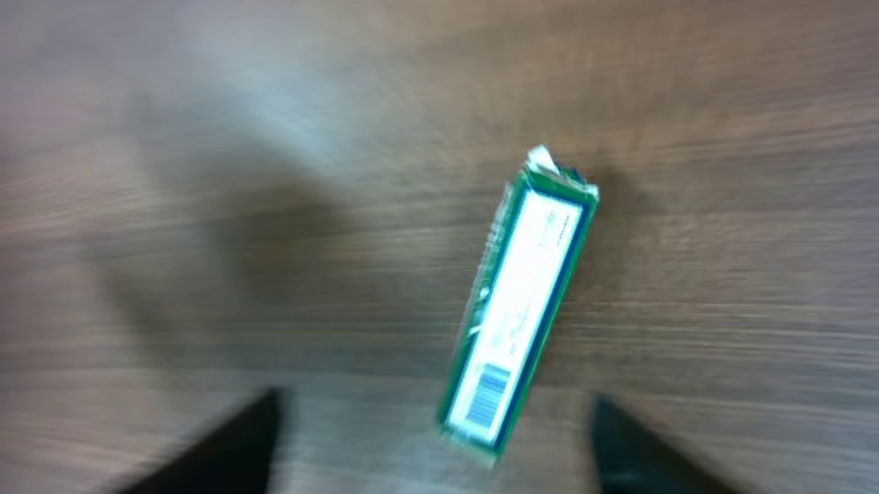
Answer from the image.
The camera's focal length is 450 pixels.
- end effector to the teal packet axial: 6 cm
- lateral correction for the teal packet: right
